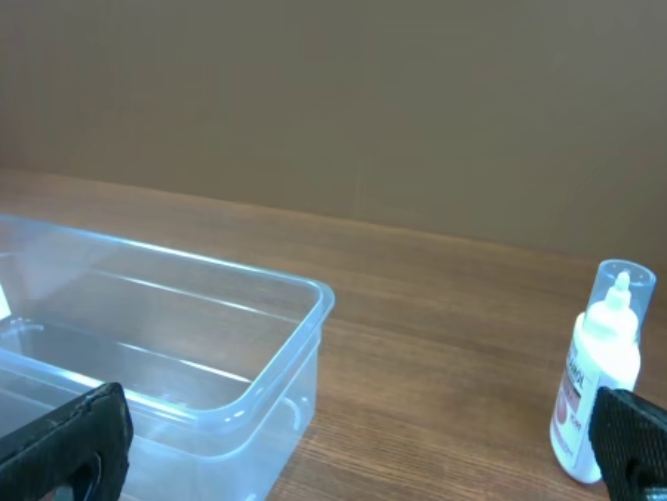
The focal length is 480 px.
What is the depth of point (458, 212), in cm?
62.7
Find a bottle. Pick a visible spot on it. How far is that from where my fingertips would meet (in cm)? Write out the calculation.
Where the fingertips would meet: at (372, 409), depth ≈ 9.5 cm
Bottle: at (604, 360), depth ≈ 26.6 cm
Forward = object depth - fingertip depth = 26.6 - 9.5 = 17.1 cm
Right of the fingertips ≈ 12.8 cm
Down from the fingertips ≈ 3.7 cm
Distance = sqrt(forward^2 + right^2 + down^2) = sqrt(17.1^2 + 12.8^2 + 3.7^2) = 21.7 cm
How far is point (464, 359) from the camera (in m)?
0.41
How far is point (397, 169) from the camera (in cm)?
62.8
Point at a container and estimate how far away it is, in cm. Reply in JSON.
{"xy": [54, 309], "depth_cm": 40.6}
